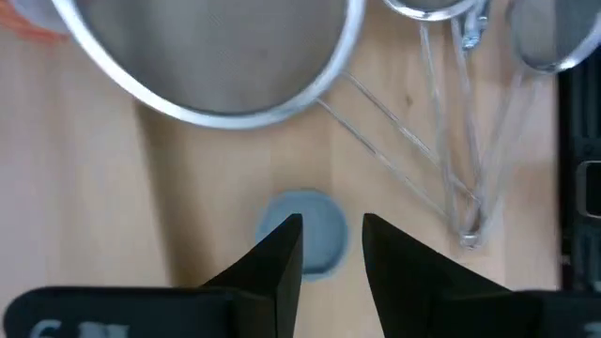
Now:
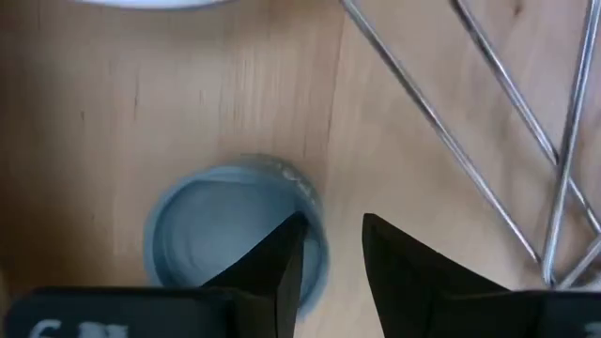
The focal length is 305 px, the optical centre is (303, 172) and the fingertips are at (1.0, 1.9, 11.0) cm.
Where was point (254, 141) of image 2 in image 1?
[293, 182]
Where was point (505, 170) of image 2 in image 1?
[421, 175]
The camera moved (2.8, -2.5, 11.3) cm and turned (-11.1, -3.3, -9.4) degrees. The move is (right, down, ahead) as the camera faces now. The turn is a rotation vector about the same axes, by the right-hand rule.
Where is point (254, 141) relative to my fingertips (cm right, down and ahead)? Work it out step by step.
Same point in image 1: (293, 182)
Lens distortion: small
With the camera's turn undone = (293, 182) rotated by (11.1, 3.3, 9.4) degrees = (314, 122)
Shift in x = 314 - 254 = 60 px
Pixels from centre = 314 - 303 = 11 px
Depth = (focal length * move right - pixels from centre * move ahead) / shift = (305 * 2.8 - 11 * 11.3) / 60 = (854 - 124.3) / 60 = 729.7 / 60 = 12.2 cm
Right of the camera = (x - centre x) * depth / focal length = (254 - 303) * 12.2 / 305 = -2.0 cm
Down from the camera = (y - centre y) * depth / focal length = (141 - 172) * 12.2 / 305 = -1.2 cm
From the fingertips = (right, down, depth) - fingertips = (-2.0, -1.2, 12.2) - (1.0, 1.9, 11.0) = (-3.0, -3.1, 1.2) cm
Would the fingertips close on that exact spot? no
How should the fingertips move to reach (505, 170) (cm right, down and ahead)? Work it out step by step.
Same point in image 1: (421, 175)
Lens distortion: small
With the camera's turn undone = (421, 175) rotated by (11.1, 3.3, 9.4) degrees = (446, 136)
Shift in x = 446 - 505 = -59 px
Pixels from centre = 446 - 303 = 143 px
Depth = (focal length * move right - pixels from centre * move ahead) / shift = (305 * 2.8 - 143 * 11.3) / (-59) = (854 - 1615.9) / (-59) = -761.9 / (-59) = 12.9 cm
Right of the camera = (x - centre x) * depth / focal length = (505 - 303) * 12.9 / 305 = 8.5 cm
Down from the camera = (y - centre y) * depth / focal length = (170 - 172) * 12.9 / 305 = -0.1 cm
From the fingertips = (right, down, depth) - fingertips = (8.5, -0.1, 12.9) - (1.0, 1.9, 11.0) = (7.5, -2.0, 1.9) cm
Would the fingertips close on that exact spot? no
